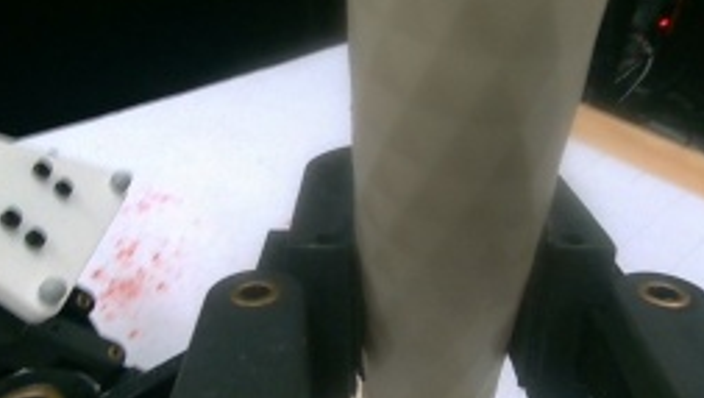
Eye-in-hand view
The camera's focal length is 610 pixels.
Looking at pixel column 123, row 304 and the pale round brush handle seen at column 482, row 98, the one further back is pixel column 123, row 304.
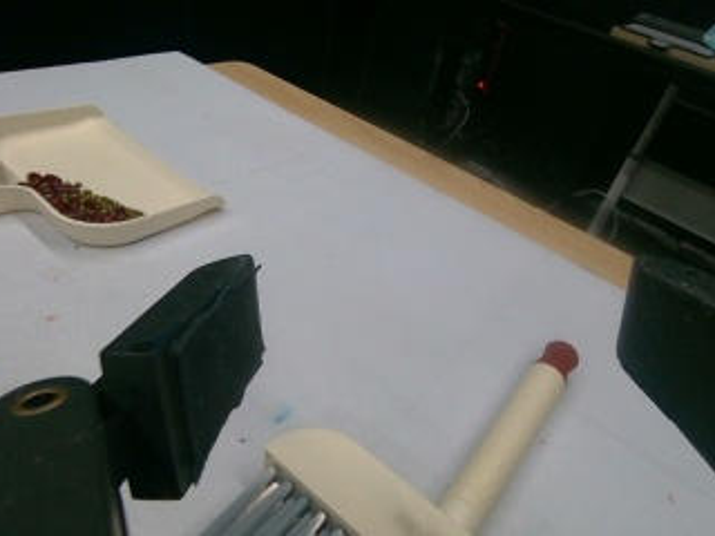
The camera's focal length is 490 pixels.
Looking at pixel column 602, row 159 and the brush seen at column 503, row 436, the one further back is pixel column 602, row 159.
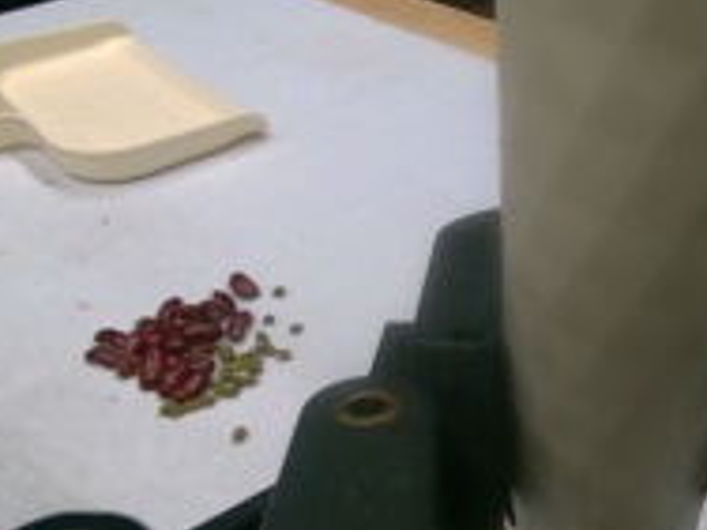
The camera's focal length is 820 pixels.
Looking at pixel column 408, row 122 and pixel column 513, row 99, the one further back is pixel column 408, row 122.
